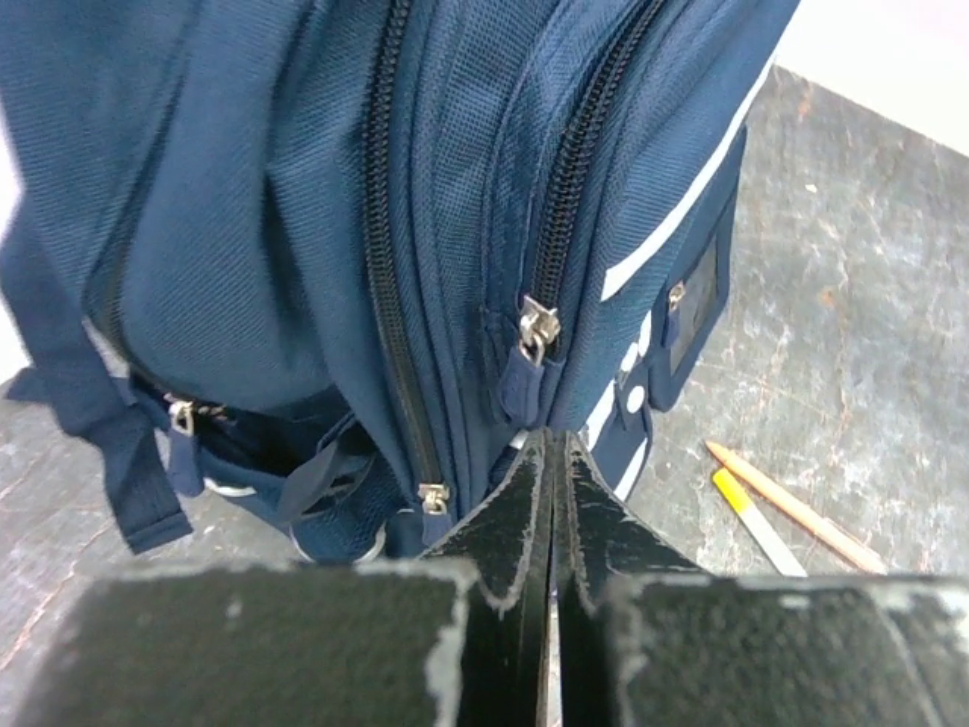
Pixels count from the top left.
1. In this image, how far are the gripper's fingertips from the pencil at <735, 492>?
About 322 mm
2. Distance from the end of the fingers to the strap at <102, 420>, please.
About 173 mm
